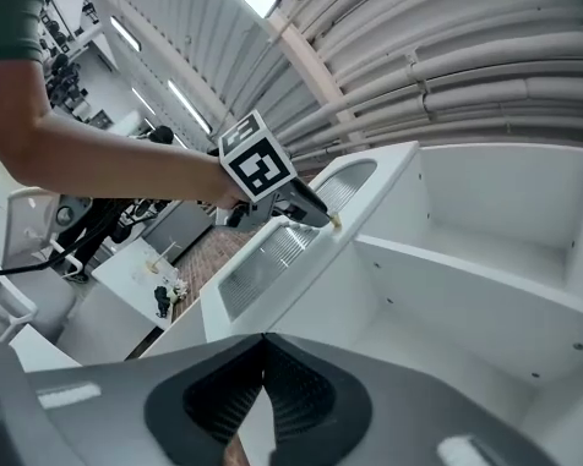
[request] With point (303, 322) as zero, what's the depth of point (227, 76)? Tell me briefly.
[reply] It's 183.0 centimetres deeper.
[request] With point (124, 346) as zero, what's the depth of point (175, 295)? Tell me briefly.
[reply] It's 55.0 centimetres deeper.
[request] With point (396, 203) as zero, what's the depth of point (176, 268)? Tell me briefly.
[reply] It's 168.9 centimetres deeper.
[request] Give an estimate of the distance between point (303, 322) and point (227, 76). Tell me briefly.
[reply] approx 317.5 centimetres
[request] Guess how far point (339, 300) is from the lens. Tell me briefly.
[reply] Around 34.7 centimetres.
